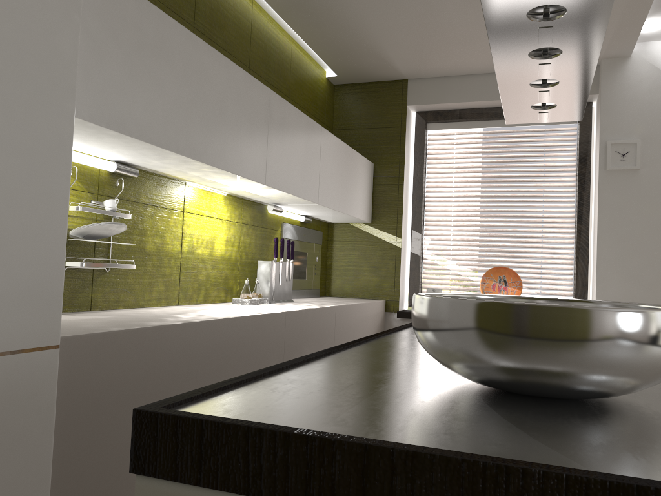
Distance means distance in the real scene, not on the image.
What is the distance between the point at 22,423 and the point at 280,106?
182 cm

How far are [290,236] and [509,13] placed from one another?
2213mm

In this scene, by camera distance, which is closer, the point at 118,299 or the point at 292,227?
the point at 118,299

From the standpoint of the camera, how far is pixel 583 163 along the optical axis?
382 cm

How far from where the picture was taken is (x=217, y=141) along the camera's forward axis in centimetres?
214

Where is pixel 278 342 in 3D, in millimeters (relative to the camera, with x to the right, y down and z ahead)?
(-217, 395, 2390)

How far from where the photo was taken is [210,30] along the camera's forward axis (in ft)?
8.81

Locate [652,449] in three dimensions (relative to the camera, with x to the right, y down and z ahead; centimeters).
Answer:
(25, 16, 45)

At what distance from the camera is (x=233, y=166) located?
2.26 meters

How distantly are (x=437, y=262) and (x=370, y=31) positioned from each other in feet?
5.53

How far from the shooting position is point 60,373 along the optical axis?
130cm

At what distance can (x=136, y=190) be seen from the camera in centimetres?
222

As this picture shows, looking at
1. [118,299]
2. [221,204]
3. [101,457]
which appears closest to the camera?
[101,457]

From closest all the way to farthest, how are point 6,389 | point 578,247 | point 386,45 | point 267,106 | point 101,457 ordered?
point 6,389
point 101,457
point 267,106
point 386,45
point 578,247

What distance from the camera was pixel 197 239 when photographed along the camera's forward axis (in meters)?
2.63

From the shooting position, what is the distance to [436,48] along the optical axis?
3.52 meters

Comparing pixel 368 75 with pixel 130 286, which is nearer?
pixel 130 286

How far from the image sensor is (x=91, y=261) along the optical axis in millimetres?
2009

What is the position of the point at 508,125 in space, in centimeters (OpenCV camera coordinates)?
(125, -86, 402)

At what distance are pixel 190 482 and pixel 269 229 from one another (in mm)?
2893

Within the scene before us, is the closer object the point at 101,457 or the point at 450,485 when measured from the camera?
the point at 450,485

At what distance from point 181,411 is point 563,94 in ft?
7.03

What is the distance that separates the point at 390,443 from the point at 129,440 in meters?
1.31
